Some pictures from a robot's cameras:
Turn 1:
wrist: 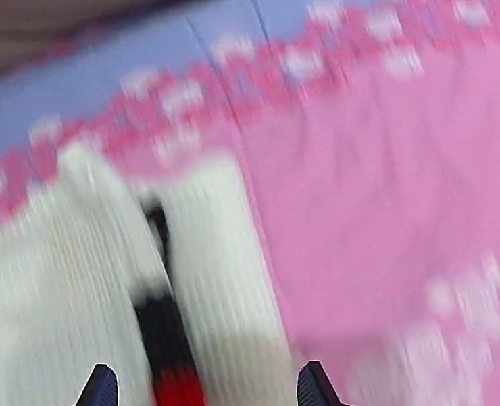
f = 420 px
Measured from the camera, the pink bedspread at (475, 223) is 20.9 cm away.
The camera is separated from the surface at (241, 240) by 22.2 cm.
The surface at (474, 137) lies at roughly 24.7 cm from the camera.
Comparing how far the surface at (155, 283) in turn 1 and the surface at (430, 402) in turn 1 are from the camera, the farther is the surface at (155, 283) in turn 1.
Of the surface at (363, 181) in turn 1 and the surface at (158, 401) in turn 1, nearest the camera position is the surface at (158, 401) in turn 1.
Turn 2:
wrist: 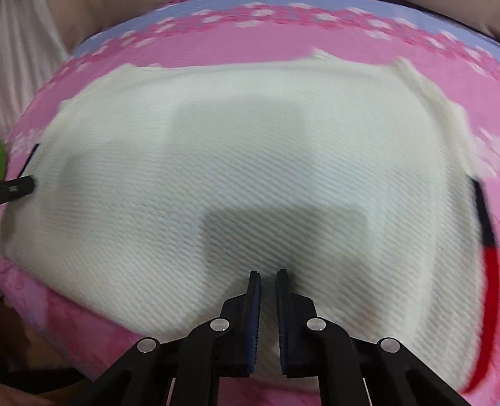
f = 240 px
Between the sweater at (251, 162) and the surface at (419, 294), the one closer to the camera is the surface at (419, 294).
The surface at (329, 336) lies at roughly 6.9 cm from the camera.
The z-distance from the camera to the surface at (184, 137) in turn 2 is 18.4 cm.
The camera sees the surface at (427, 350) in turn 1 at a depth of 17.4 cm.
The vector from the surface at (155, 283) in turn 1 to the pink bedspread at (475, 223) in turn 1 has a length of 17.7 cm.
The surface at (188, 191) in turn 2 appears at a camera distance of 15.8 cm.
